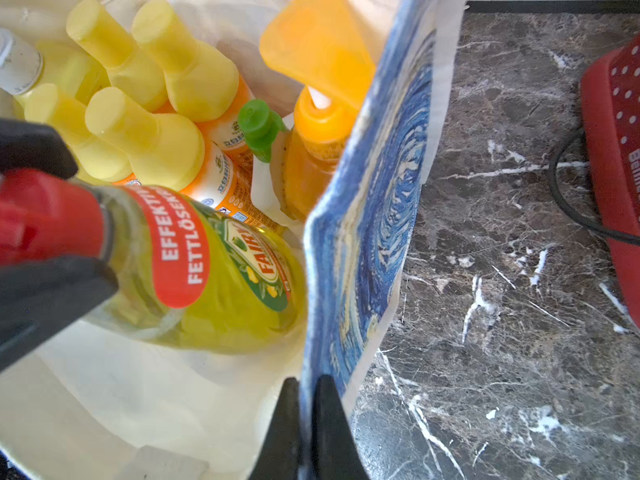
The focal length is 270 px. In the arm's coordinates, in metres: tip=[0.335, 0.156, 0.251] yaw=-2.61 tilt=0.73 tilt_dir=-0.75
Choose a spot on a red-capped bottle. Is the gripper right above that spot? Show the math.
Red-capped bottle: pixel (216, 275)
Going straight down, the gripper lands at: (358, 332)
Offset right in the image ≈ -0.033 m
Offset up in the image ≈ 0.038 m
Image right, in the arm's axes = (cos(yaw), sin(yaw)) = (cos(-2.61), sin(-2.61)) = (-0.862, -0.507)
Image up, in the arm's axes = (-sin(yaw), cos(yaw)) = (0.507, -0.862)
Move = offset right * image right + offset up * image up = -0.033 * (-0.862, -0.507) + 0.038 * (0.507, -0.862) = (0.048, -0.016) m
Target = tip + move = (0.335, 0.156) + (0.048, -0.016) = (0.383, 0.140) m
Length of the move = sqrt(0.048^2 + (-0.016)^2) = 0.051 m
Lined up (within 0.02 m)? 0.051 >= 0.02, so no
